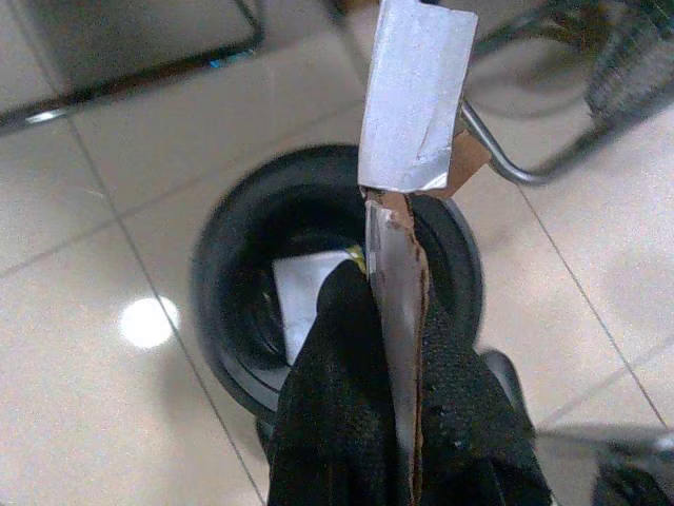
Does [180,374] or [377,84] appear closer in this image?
[377,84]

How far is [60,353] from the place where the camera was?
0.566 metres

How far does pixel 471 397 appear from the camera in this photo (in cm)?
6.1

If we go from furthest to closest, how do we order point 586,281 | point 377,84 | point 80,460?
point 586,281 > point 80,460 > point 377,84

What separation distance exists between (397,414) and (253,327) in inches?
20.58

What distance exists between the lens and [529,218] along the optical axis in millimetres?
688

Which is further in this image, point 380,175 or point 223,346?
point 223,346

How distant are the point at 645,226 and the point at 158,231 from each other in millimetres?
771

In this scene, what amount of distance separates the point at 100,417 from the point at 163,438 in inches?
3.46

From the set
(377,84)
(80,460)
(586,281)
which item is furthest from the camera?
(586,281)

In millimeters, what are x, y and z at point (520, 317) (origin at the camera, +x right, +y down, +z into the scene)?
(276, 99, 661)

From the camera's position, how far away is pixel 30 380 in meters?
0.557

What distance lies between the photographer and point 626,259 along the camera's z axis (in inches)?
27.47

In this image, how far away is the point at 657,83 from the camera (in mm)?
454

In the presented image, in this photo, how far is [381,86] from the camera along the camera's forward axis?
0.077 metres

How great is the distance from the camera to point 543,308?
0.669 m

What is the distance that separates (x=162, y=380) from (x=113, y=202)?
25.5 cm

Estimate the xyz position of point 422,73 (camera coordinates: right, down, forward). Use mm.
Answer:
(14, -32, 76)

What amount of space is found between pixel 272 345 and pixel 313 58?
431 millimetres

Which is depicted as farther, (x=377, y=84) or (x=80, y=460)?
(x=80, y=460)

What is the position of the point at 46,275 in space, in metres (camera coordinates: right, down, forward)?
(-0.404, 0.029, 0.575)

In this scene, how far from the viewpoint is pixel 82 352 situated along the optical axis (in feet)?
1.867

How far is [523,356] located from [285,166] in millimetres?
482
